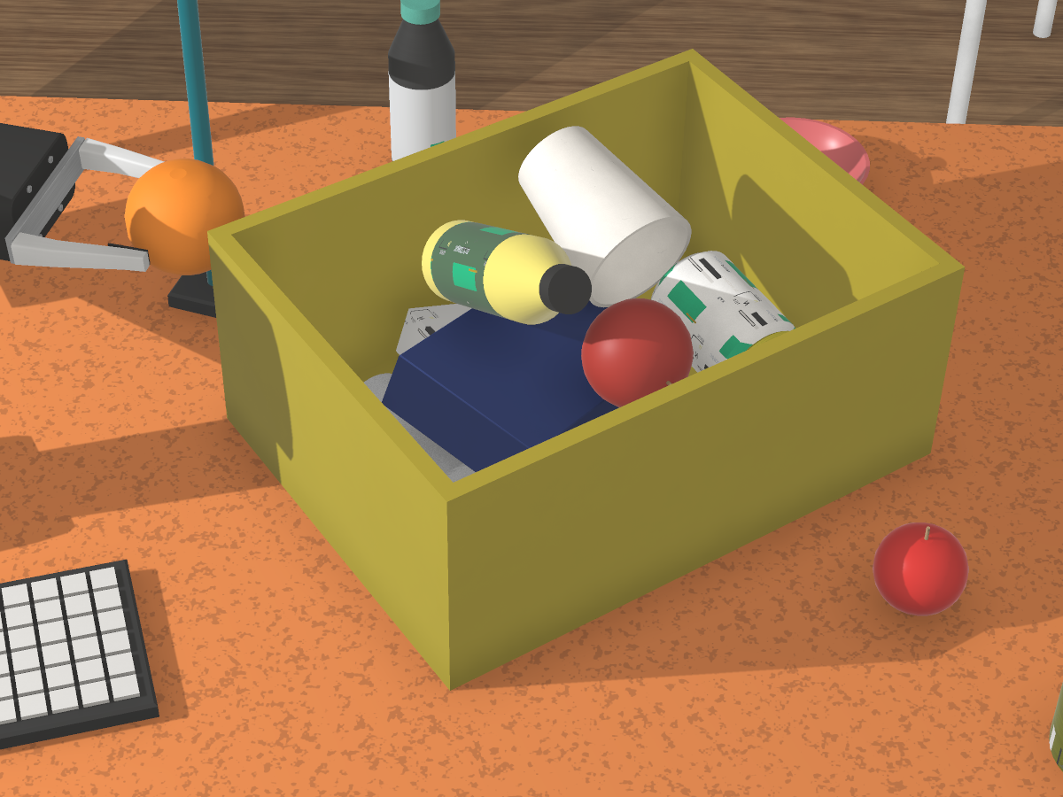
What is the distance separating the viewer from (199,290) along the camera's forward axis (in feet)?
5.581

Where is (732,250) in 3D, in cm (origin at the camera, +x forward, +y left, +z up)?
(170.8, -15.1, 11.2)

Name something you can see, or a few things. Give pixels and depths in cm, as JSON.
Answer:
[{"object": "bottle", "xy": [421, 81], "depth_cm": 174.9}]

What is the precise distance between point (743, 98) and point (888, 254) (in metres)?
0.172

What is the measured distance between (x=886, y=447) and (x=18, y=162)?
0.627 meters

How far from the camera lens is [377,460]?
1.395 meters

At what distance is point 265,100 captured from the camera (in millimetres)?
3482

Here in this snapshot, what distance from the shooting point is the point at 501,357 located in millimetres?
1493

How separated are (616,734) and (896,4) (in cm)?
250.0

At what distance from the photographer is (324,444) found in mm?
1466

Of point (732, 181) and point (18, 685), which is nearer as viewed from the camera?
point (18, 685)

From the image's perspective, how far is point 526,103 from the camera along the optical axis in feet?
11.438

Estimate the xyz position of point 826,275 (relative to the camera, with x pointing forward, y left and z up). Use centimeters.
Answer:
(161.1, -20.9, 8.7)

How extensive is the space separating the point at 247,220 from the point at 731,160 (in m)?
0.370

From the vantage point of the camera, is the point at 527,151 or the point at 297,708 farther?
the point at 527,151

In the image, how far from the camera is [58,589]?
1480mm

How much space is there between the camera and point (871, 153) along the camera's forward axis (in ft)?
6.116

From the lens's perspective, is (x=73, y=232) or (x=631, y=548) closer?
(x=631, y=548)
